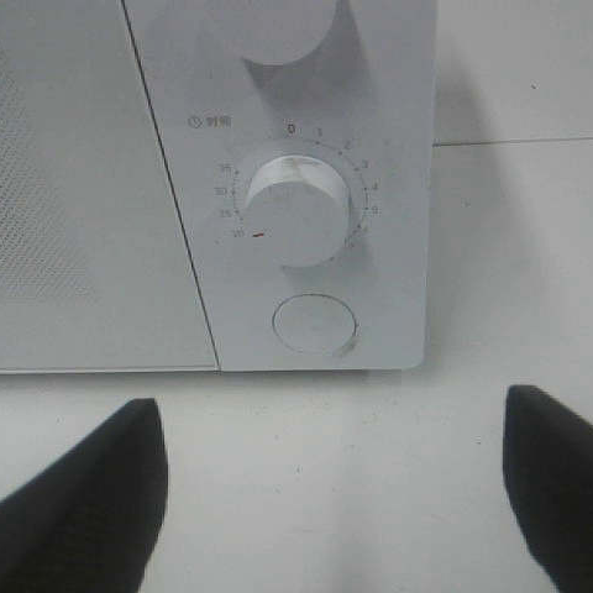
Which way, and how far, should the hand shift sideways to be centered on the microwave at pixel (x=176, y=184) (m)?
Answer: 0.055 to the left
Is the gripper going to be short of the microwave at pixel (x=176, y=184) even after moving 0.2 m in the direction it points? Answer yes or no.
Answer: No
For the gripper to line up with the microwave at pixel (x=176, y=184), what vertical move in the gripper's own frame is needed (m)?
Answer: 0.027 up
